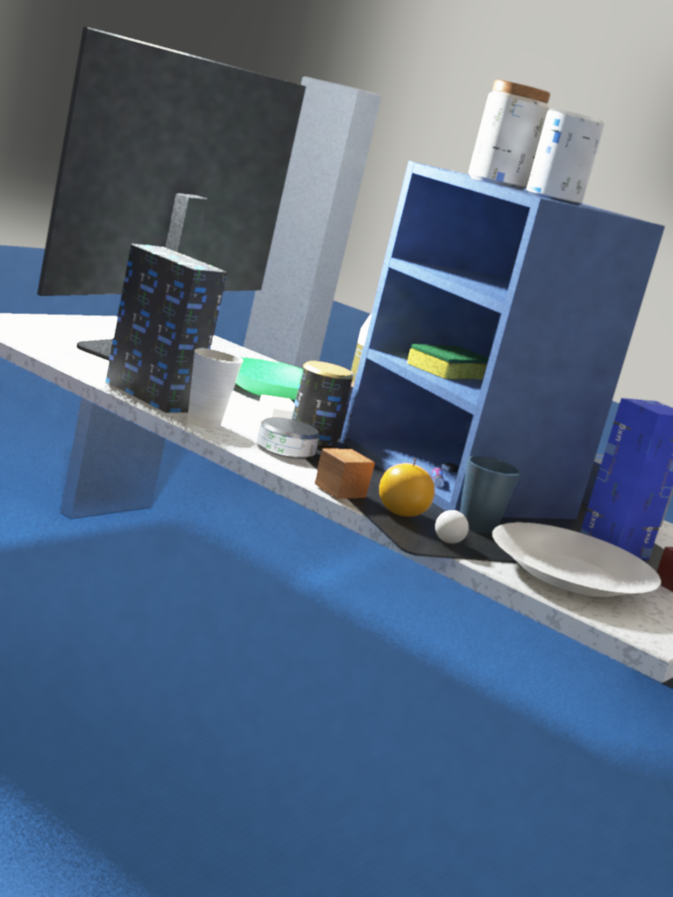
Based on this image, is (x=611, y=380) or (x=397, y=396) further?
(x=397, y=396)

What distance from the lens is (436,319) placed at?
184.4 centimetres

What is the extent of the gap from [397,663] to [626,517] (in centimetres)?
116.2

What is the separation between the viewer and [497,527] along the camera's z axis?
60.13 inches

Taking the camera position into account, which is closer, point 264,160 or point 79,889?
point 79,889

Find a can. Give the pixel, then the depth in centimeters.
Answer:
[322, 399], 176.4 centimeters

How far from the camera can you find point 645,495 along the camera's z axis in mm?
1585

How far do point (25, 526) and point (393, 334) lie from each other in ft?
4.60

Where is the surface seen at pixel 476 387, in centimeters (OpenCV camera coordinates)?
(19.2, -8.4, 170.5)

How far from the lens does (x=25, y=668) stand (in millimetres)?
2252

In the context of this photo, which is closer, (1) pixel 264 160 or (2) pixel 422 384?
(2) pixel 422 384

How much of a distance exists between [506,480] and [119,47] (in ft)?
2.73

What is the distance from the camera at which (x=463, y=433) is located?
194.8cm

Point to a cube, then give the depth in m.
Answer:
(343, 473), 1.563 m

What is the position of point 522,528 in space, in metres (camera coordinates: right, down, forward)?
(0.235, 0.101, 1.563)

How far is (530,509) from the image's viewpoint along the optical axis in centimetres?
168.9

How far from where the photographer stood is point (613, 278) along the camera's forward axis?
5.314ft

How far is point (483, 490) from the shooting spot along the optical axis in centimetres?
155.4

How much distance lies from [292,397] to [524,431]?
0.49 metres
